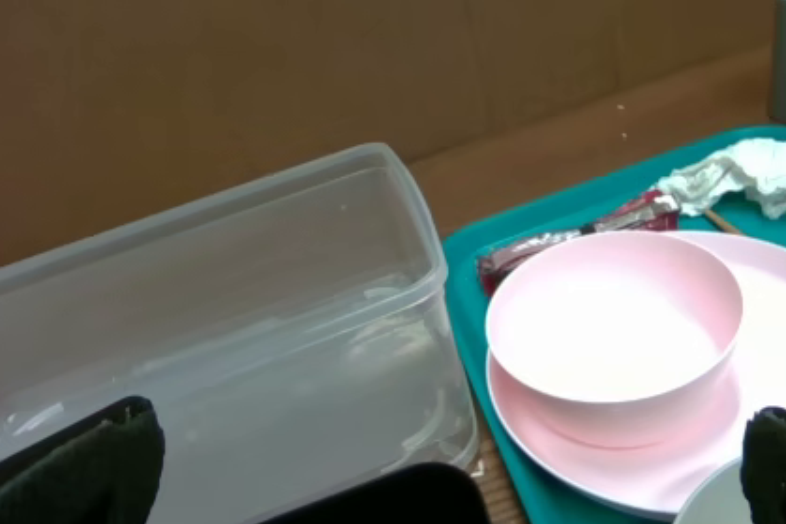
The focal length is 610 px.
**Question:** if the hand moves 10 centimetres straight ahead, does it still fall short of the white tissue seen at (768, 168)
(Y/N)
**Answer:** Y

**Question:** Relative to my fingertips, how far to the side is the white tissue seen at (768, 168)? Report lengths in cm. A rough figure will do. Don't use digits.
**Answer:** Right twenty centimetres

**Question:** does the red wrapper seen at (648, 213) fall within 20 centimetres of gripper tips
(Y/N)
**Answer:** N

